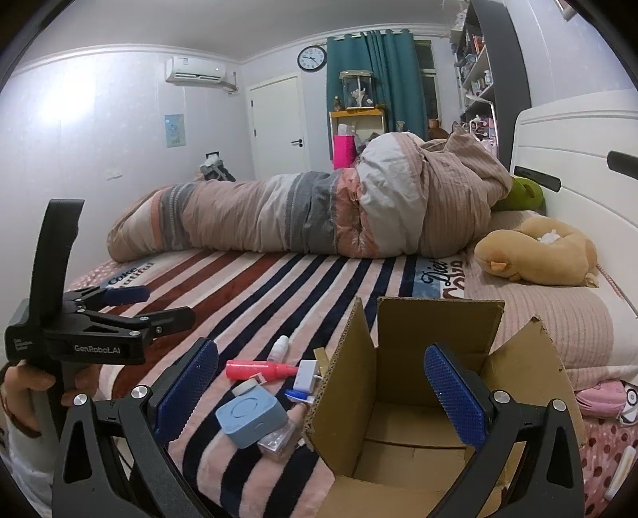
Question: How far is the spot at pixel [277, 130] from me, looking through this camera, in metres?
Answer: It's 3.045 m away.

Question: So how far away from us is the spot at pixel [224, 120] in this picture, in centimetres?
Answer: Somewhere near 269.4 cm.

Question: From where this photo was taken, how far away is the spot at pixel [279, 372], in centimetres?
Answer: Somewhere near 35.4 cm.

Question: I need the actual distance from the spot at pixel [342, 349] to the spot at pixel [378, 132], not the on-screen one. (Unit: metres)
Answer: Close to 2.930 m.

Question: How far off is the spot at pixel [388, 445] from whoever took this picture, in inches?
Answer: Depth: 9.3 in.

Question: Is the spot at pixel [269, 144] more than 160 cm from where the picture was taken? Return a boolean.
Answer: True

